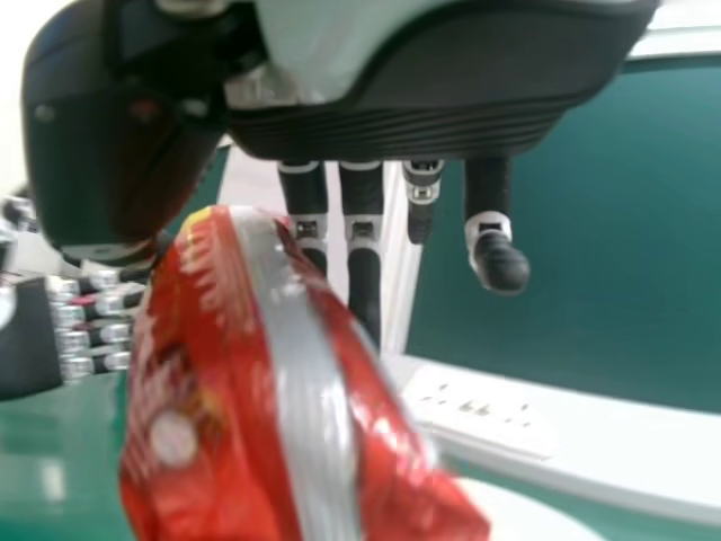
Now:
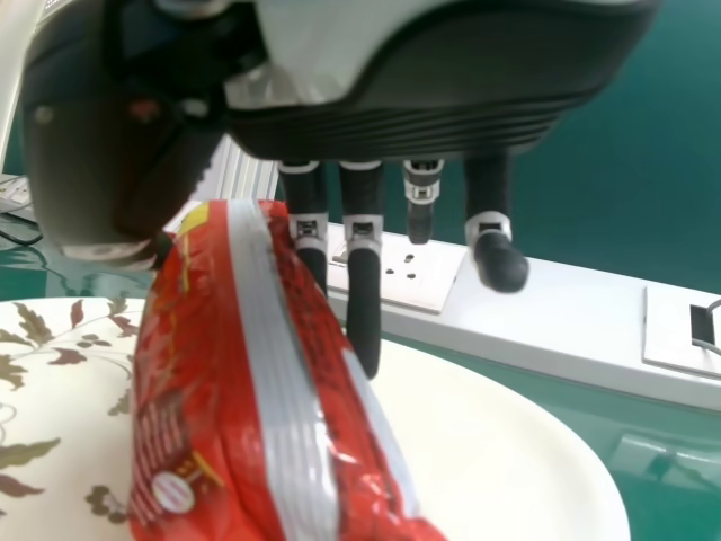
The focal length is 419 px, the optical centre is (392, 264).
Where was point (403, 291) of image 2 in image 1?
[524, 433]
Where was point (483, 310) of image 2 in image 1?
[590, 450]
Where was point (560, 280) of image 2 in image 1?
[656, 419]
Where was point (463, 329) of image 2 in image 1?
[573, 468]
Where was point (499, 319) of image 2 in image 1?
[603, 458]
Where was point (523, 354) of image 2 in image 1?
[620, 488]
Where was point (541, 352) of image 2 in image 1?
[635, 486]
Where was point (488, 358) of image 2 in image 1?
[592, 491]
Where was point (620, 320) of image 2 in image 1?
[703, 455]
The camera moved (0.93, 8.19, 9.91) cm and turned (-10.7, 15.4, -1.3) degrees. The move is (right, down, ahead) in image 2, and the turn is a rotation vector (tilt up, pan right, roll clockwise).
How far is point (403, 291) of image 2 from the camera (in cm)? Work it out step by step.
Match in image 1: (524, 433)
Lens distortion: too large to triangulate
Depth by eye ≈ 40.0 cm
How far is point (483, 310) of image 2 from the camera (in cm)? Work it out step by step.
Match in image 1: (590, 450)
Lens distortion: too large to triangulate
Depth by eye ≈ 37.8 cm
